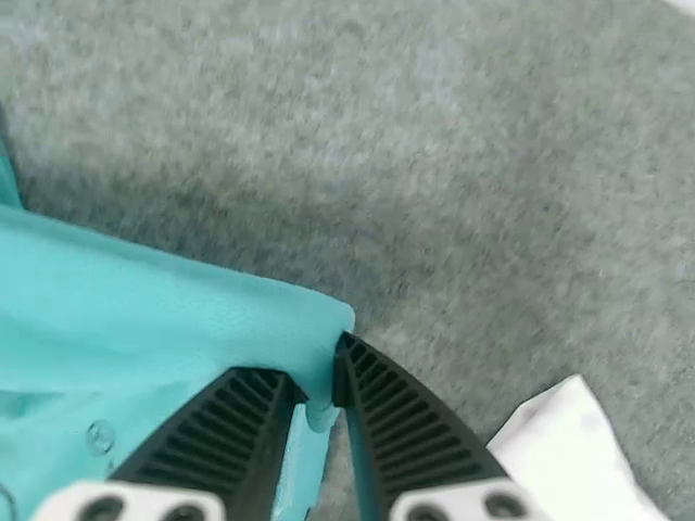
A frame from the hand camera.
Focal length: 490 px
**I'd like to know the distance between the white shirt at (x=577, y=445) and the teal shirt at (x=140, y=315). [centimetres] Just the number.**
21.4

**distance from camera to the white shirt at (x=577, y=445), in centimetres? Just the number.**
24.0

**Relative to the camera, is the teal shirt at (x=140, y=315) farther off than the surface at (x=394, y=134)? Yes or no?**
no

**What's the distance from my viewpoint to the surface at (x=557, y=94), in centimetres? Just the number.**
27.1

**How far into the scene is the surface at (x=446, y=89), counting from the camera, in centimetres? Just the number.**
25.7

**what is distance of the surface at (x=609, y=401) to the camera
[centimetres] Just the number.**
27.0

